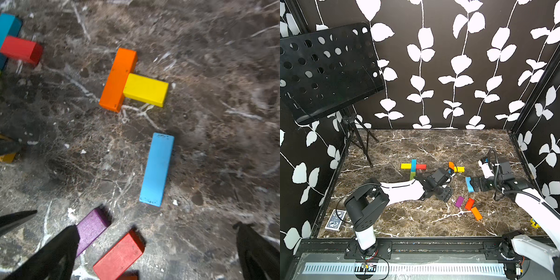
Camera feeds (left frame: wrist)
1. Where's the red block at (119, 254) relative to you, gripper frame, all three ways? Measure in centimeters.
4.4 cm left, 11.3 cm down and 5.4 cm forward
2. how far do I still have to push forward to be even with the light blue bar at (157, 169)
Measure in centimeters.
approx. 10.7 cm
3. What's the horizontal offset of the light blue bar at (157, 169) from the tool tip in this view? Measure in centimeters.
0.2 cm right
